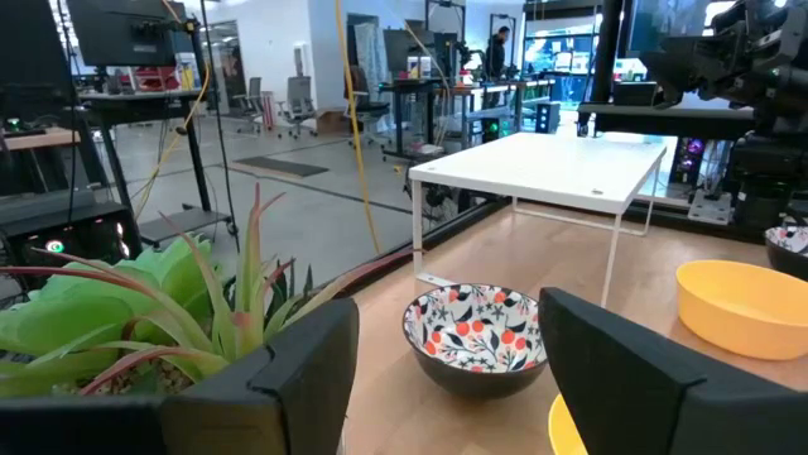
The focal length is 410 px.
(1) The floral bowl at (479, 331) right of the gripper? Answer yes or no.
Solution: Yes.
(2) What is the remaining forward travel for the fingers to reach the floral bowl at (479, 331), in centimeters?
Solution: Approximately 21.5 cm.
